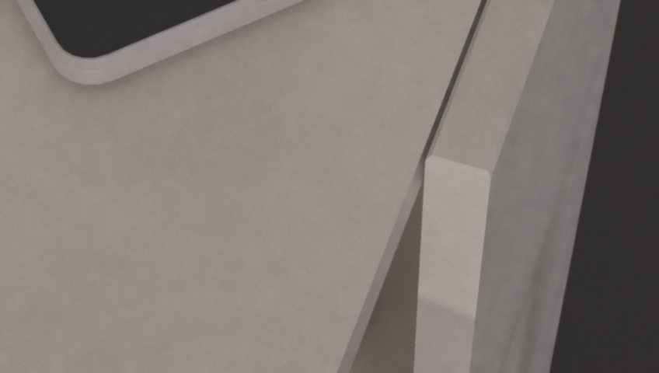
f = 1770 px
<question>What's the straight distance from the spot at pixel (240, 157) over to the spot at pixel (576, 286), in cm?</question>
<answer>50.5</answer>
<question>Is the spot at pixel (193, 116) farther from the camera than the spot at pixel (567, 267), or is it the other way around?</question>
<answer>spot at pixel (567, 267)</answer>
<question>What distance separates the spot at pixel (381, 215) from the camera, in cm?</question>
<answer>35.6</answer>
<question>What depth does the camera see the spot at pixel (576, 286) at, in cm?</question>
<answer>84.8</answer>
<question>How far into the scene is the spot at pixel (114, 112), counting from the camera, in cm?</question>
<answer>37.1</answer>
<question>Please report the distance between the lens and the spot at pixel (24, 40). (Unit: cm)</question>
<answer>38.2</answer>
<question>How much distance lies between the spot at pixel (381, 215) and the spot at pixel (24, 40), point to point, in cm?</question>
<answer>8.9</answer>
